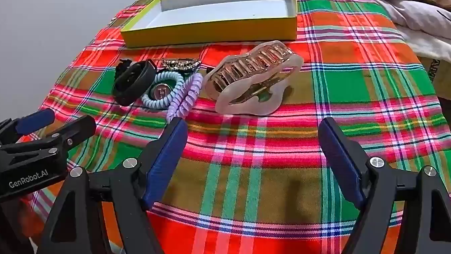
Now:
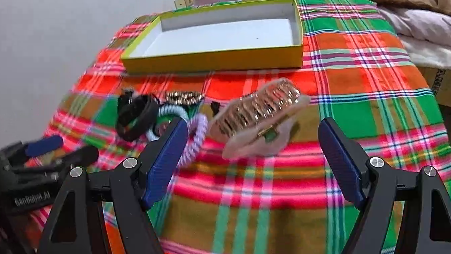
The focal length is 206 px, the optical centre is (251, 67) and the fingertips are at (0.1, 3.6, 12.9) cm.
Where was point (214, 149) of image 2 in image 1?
[207, 108]
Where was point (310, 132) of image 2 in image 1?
[303, 96]
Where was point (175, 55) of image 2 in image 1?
[174, 25]
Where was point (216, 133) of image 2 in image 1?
[210, 90]
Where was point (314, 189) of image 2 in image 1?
[308, 148]
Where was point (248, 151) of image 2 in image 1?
[241, 109]
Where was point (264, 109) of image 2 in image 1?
[258, 65]
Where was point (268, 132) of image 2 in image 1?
[261, 93]
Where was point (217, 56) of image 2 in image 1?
[215, 28]
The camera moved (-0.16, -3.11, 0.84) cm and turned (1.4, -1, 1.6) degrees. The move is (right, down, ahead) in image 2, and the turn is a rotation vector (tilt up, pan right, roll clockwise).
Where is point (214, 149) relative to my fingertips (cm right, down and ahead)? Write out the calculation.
Same point in image 1: (207, 108)
Lens distortion: too large to triangulate
Depth ≈ 18.0 cm
Right of the camera ≈ -3.4 cm
Down from the camera ≈ 7.7 cm
From the fingertips = (right, down, depth) - fingertips = (-3.4, 7.7, 18.0) - (0.1, 3.6, 12.9) = (-3.5, 4.1, 5.1) cm
Between the fingers? no
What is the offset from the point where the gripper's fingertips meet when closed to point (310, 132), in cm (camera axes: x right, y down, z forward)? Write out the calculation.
Same point in image 1: (303, 96)
Lens distortion: too large to triangulate
Depth ≈ 18.1 cm
Right of the camera ≈ 5.6 cm
Down from the camera ≈ 6.1 cm
From the fingertips = (right, down, depth) - fingertips = (5.6, 6.1, 18.1) - (0.1, 3.6, 12.9) = (5.5, 2.5, 5.2) cm
Between the fingers? no
